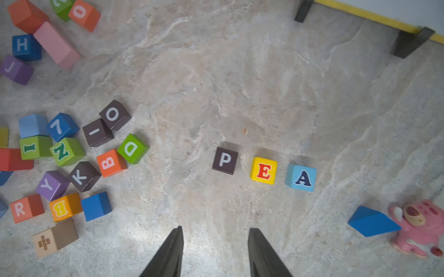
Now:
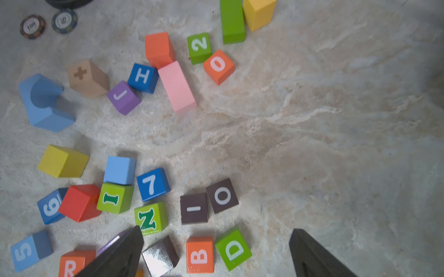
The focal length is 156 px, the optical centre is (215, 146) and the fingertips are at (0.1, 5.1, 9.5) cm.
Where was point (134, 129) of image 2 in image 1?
[36, 94]
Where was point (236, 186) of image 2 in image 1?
[127, 106]
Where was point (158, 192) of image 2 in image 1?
[65, 131]
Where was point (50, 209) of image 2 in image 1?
out of view
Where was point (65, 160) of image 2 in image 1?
out of view
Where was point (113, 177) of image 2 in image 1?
[27, 132]
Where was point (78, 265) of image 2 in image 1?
[24, 204]
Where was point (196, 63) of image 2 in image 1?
[68, 20]
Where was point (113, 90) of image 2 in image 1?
[4, 65]
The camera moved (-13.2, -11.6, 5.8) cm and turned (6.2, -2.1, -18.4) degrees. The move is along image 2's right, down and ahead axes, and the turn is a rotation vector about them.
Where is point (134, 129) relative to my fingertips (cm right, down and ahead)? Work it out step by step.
Same point in image 1: (36, 94)
Lens distortion: small
Corrected for the turn = (36, 94) rotated by (-6.2, 2.1, 18.4) degrees = (77, 65)
Disparity in y = 65 − 129 = -64 px
Pixels from centre = 65 − 146 = -81 px
Depth = (focal length × move down − pixels from centre × move ahead) ÷ disparity = (156 × (-11.6) − (-81) × 5.8) ÷ (-64) = (-1809.6 − (-469.8)) ÷ (-64) = -1339.8 ÷ (-64) = 20.9 cm
Right of the camera ≈ -10.8 cm
Down from the camera ≈ -2.1 cm
Offset = (right, down, depth) − fingertips = (-10.8, -2.1, 20.9) − (0.1, 5.1, 9.5) = (-10.9, -7.2, 11.4) cm
Is that point where the fingertips would close? no
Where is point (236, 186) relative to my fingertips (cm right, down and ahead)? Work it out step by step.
Same point in image 1: (127, 106)
Lens distortion: small
Corrected for the turn = (127, 106) rotated by (-6.2, 2.1, 18.4) degrees = (150, 100)
Disparity in x = 150 − 236 = -86 px
Pixels from centre = 150 − 215 = -65 px
Depth = (focal length × move right − pixels from centre × move ahead) ÷ disparity = (156 × (-13.2) − (-65) × 5.8) ÷ (-86) = (-2059.2 − (-377)) ÷ (-86) = -1682.2 ÷ (-86) = 19.6 cm
Right of the camera ≈ 2.6 cm
Down from the camera ≈ 4.7 cm
Offset = (right, down, depth) − fingertips = (2.6, 4.7, 19.6) − (0.1, 5.1, 9.5) = (2.5, -0.4, 10.1) cm
Is that point where the fingertips would close? no
